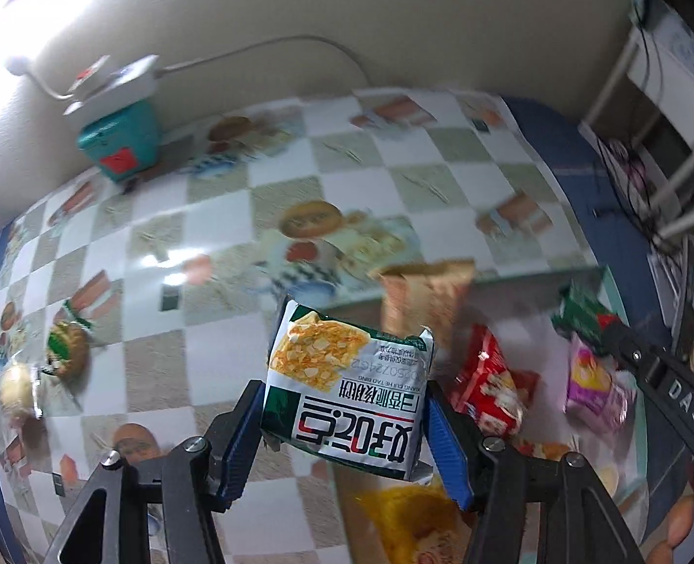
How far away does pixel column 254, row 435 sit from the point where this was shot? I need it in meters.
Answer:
0.086m
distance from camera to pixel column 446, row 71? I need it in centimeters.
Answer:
32.7cm
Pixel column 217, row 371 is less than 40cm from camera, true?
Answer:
yes
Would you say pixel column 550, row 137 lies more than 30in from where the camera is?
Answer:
no
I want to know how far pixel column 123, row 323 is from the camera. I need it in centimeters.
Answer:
20.5cm
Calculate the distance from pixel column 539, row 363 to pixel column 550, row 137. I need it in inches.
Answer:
13.6in
